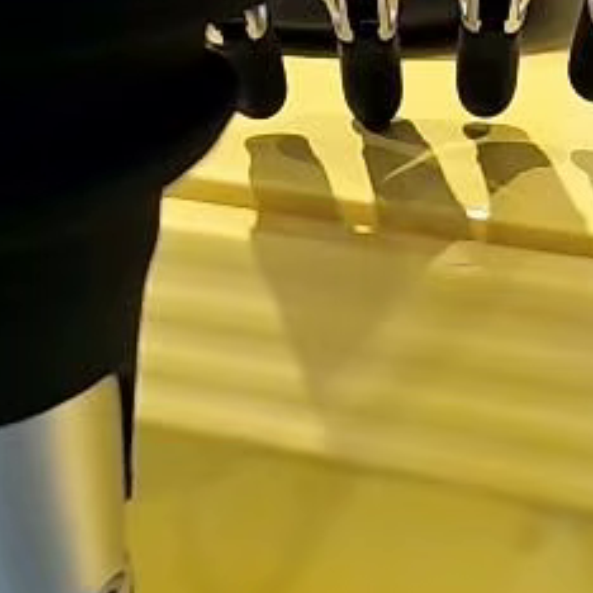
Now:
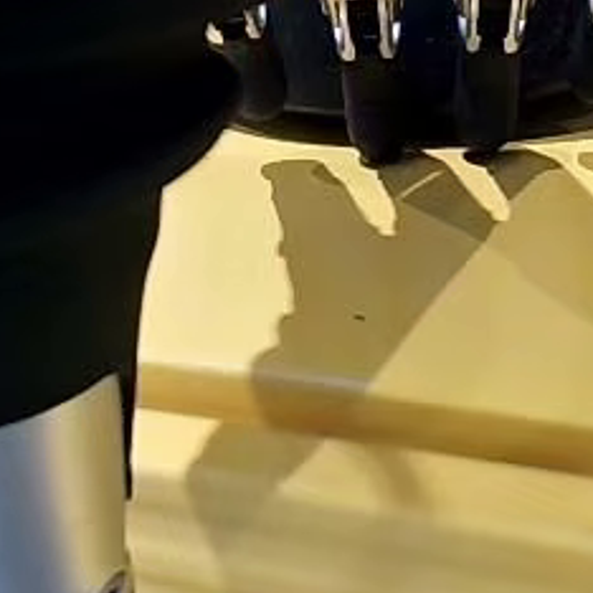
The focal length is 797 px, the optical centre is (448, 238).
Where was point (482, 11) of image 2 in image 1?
on the gripper
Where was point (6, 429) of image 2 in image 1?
on the gripper
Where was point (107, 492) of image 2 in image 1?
on the gripper
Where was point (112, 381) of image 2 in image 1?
on the gripper
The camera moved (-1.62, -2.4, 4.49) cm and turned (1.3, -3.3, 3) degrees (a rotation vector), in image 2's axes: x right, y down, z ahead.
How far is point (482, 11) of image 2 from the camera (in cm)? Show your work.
Match in image 1: it moves with the camera, so can't triangulate
Depth by eye ≈ 14.7 cm
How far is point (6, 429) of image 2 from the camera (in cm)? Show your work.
Match in image 1: it moves with the camera, so can't triangulate
Depth by eye ≈ 6.4 cm
